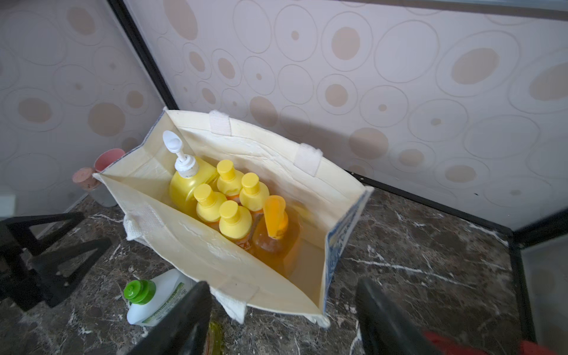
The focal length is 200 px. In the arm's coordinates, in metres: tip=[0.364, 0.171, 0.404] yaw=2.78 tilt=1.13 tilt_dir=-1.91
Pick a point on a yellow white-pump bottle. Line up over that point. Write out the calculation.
Yellow white-pump bottle: pixel (196, 173)
Spot straight below the gripper: (292, 332)
Gap right in the picture ≈ -0.163 m
Gap up in the picture ≈ 0.201 m
Picture right, in the arm's axes = (cos(yaw), sin(yaw)) = (cos(2.78), sin(2.78)) = (-0.935, 0.354)
Picture up, in the arm's axes = (-sin(yaw), cos(yaw)) = (-0.354, -0.935)
Move = gap right × picture right + gap up × picture up = -0.163 × (-0.935, 0.354) + 0.201 × (-0.354, -0.935) = (0.081, -0.246) m
Target = tip + move = (0.364, 0.171) + (0.081, -0.246) = (0.445, -0.075) m
Distance to move = √(0.081² + (-0.246)²) = 0.259 m
Already lined up (within 0.02 m)? 0.259 ≥ 0.02, so no
